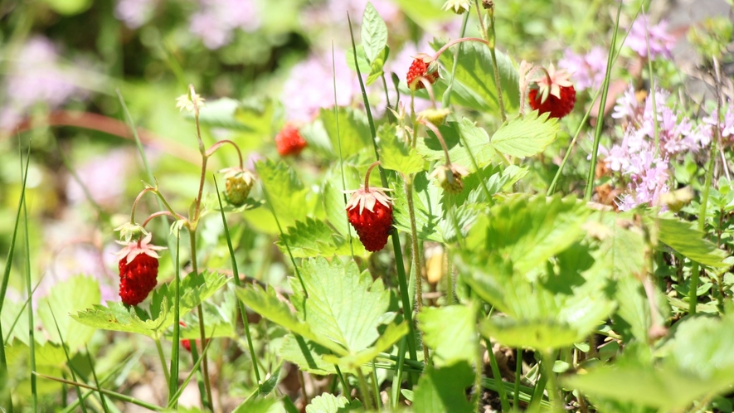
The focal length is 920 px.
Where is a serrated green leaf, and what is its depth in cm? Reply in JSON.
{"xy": [157, 307], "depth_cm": 21.9}
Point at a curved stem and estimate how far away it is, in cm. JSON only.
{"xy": [415, 259], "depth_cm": 21.4}
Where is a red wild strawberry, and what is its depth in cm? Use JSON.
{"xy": [371, 215], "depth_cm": 21.1}
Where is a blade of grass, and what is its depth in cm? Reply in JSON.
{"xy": [396, 239], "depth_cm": 22.4}
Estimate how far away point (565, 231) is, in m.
0.188
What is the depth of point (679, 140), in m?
0.244
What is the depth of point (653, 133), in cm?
24.2
